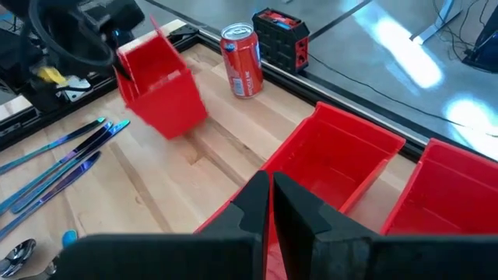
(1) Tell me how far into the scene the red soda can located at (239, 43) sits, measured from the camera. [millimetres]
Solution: 408 millimetres, roughly.
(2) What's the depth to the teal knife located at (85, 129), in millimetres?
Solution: Its depth is about 500 millimetres.
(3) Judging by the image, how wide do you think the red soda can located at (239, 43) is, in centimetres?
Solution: About 6.2 centimetres, judging by the image.
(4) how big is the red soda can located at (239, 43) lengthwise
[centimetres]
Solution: Around 12.9 centimetres long.
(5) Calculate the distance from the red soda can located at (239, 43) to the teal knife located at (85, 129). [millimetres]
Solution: Approximately 348 millimetres.
